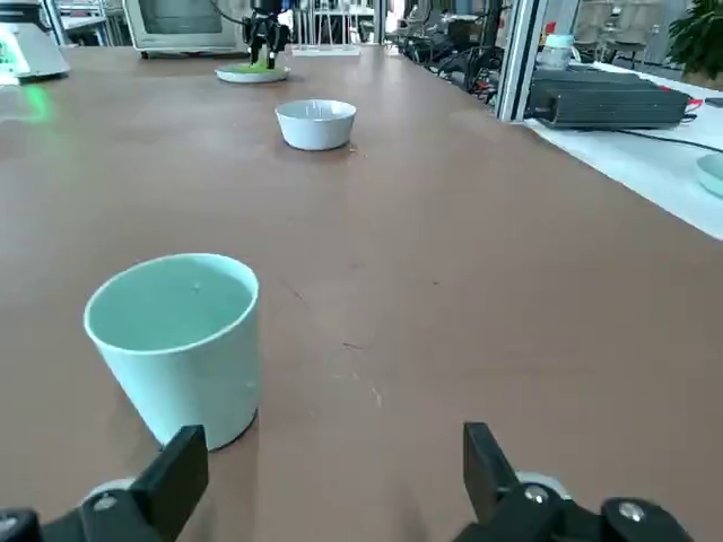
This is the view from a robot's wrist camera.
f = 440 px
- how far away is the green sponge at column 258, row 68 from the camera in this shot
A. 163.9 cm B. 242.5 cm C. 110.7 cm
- C
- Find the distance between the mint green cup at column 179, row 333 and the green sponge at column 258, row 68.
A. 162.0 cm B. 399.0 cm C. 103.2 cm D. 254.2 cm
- C
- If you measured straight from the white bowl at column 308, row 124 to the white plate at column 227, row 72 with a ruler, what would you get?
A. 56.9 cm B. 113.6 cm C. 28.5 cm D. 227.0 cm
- A
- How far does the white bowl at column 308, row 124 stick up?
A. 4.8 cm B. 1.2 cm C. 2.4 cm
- A
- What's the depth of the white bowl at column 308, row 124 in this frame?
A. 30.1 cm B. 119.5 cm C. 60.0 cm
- C
